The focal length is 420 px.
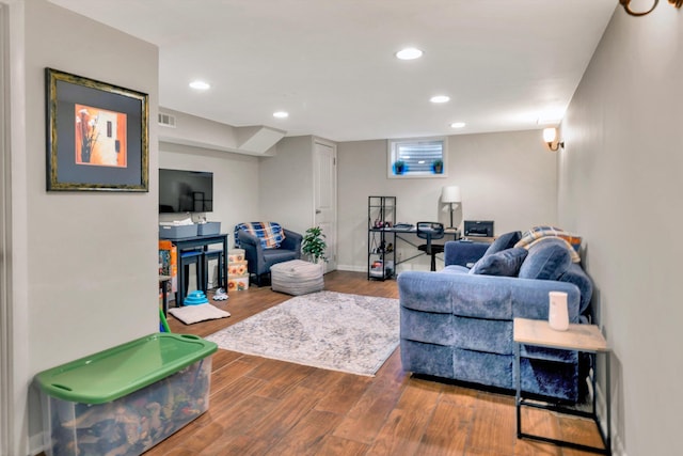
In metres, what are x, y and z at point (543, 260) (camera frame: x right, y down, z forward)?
(1.23, 0.19, 2.54)

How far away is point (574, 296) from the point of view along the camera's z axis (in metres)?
2.35

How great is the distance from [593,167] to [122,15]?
9.27 ft

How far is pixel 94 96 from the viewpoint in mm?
2225

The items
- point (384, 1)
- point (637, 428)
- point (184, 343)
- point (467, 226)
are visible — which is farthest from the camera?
point (467, 226)

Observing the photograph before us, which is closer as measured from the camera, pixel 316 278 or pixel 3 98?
pixel 3 98

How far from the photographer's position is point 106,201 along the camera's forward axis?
7.52 feet

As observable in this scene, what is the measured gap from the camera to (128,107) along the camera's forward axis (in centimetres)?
241

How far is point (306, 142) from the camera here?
20.7 ft

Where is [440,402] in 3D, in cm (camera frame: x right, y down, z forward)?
(59, 105, 251)

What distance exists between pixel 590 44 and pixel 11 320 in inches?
136

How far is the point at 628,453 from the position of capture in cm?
173

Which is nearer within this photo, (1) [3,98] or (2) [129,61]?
(1) [3,98]

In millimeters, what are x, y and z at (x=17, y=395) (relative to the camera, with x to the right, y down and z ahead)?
(-1479, 765, 1904)

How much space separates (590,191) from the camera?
2.72 m

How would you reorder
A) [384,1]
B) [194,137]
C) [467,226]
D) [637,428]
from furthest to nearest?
[467,226], [194,137], [384,1], [637,428]

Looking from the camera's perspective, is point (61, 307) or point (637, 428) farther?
point (61, 307)

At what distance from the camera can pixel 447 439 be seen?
2.12 meters

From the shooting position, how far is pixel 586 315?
8.53 feet

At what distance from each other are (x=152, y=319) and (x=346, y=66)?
2157 mm

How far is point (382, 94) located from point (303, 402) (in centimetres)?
267

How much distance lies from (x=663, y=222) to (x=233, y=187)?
5442 millimetres

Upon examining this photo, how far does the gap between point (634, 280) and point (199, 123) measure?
4.61 metres
